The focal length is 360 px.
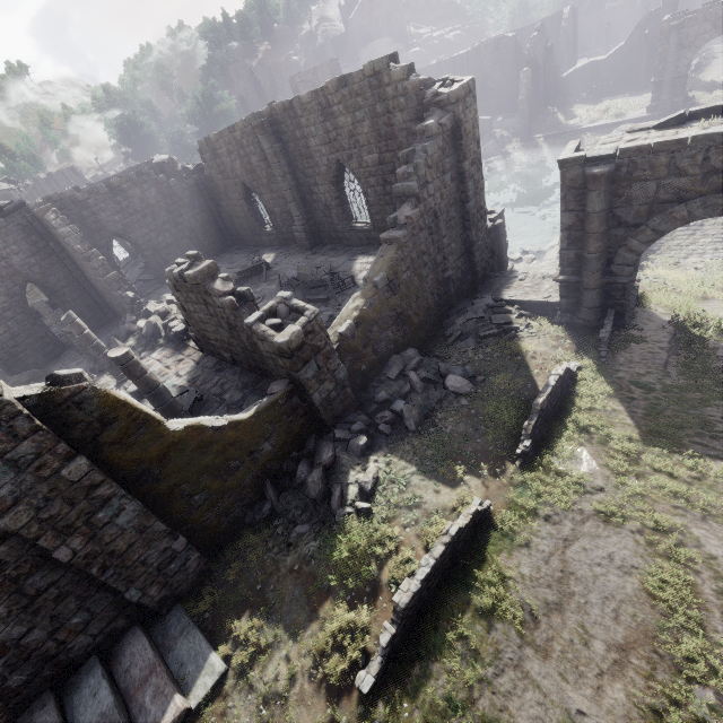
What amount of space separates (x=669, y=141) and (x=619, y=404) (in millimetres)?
6574

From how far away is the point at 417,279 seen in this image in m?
12.9

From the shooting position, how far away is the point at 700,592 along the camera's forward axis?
229 inches

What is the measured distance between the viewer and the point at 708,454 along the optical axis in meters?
7.63

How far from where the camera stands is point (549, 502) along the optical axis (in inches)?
297

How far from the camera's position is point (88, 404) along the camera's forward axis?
6371 mm

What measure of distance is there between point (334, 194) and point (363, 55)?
2886 inches

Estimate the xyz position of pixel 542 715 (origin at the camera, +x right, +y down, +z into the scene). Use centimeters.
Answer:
(260, 508, 518)

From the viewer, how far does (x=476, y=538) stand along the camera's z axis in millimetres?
7594

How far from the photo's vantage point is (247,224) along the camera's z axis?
24.7 m

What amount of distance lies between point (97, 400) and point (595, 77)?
54243mm

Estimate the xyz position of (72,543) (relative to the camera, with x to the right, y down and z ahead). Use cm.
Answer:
(-506, 320, 634)

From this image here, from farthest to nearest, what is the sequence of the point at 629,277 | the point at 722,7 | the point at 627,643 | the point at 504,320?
the point at 722,7 → the point at 504,320 → the point at 629,277 → the point at 627,643

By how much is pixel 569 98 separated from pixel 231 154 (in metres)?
40.0

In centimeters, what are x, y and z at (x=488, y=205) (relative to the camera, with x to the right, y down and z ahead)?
(1151, -1417, 3275)

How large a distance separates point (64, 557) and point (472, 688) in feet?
23.2

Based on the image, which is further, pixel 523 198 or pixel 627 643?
pixel 523 198

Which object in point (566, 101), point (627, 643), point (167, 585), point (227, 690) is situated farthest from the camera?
point (566, 101)

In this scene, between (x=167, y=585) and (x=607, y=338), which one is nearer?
(x=167, y=585)

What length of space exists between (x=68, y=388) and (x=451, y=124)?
517 inches

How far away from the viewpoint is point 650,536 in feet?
21.7

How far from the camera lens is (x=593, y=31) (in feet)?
180

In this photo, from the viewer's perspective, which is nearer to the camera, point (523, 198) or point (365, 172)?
point (365, 172)
